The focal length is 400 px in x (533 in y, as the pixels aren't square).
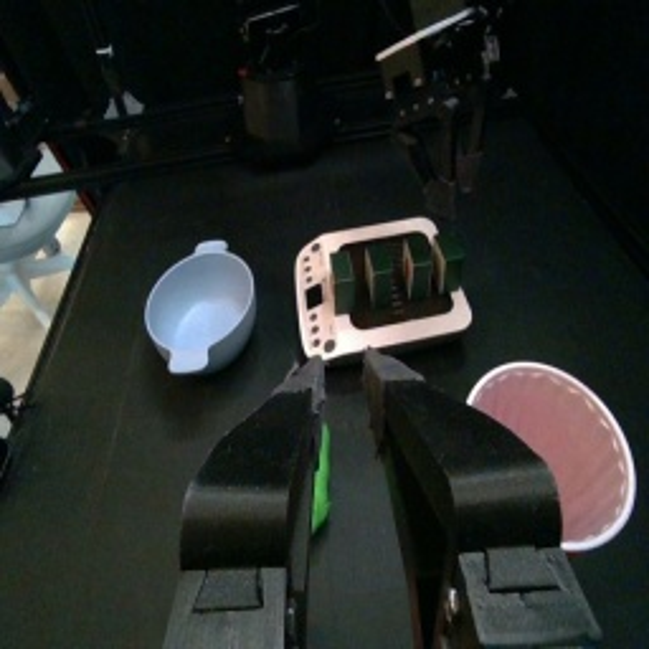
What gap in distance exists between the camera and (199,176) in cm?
65.7

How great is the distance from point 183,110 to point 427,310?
1.756ft

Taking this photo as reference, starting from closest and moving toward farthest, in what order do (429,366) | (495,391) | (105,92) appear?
(495,391)
(429,366)
(105,92)

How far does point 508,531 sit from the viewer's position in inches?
2.78

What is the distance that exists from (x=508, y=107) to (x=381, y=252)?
1.285 feet

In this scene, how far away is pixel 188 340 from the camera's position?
1.480 feet

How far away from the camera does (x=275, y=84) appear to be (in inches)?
22.71

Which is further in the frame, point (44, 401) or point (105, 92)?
point (105, 92)

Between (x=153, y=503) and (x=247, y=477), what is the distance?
33.3 cm

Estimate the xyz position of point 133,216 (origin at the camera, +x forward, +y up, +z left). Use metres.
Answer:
(0.612, 0.122, 0.299)

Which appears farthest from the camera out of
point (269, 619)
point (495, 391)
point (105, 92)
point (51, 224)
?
point (51, 224)

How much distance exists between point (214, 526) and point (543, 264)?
1.643 ft

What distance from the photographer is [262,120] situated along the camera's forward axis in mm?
604

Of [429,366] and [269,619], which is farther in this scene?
[429,366]

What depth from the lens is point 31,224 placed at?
1124mm

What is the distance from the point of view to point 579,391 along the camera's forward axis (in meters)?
0.28

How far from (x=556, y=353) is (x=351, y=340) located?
0.21 m

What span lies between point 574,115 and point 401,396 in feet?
1.92

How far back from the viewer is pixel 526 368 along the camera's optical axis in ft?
0.96

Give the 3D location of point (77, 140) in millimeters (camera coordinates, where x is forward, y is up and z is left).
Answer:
(703, 243, 445)

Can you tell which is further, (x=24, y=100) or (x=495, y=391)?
(x=24, y=100)

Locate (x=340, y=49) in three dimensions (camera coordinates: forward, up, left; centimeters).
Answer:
(71.4, 36.9, -2.6)

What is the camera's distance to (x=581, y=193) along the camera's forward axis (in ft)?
1.74
